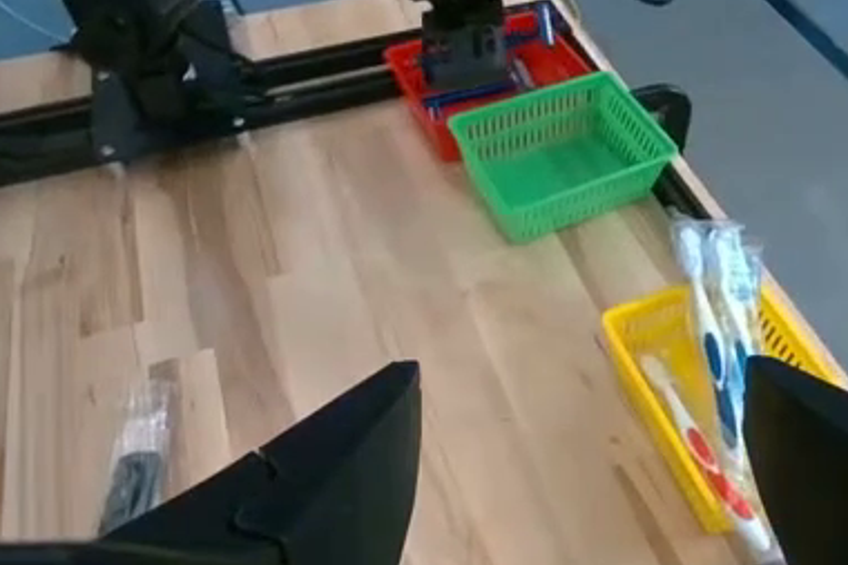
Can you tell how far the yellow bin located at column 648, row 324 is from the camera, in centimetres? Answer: 48.2
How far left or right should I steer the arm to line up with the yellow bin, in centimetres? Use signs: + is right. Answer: +7.1
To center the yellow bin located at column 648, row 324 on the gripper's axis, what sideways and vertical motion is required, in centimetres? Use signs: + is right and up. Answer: [+7.1, -15.4]
